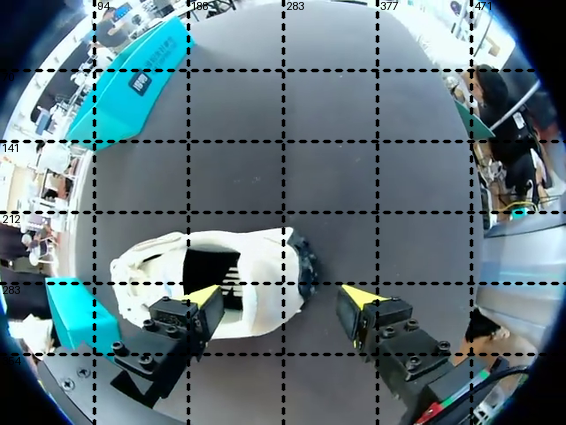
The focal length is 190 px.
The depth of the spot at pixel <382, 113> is 212 mm.
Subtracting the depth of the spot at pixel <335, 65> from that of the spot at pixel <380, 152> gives -34 mm.
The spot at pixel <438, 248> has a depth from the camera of 174 mm.
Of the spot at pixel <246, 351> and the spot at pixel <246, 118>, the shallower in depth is the spot at pixel <246, 351>.
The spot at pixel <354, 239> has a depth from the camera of 196 mm.
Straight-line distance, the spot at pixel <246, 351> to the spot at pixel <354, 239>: 195 mm.
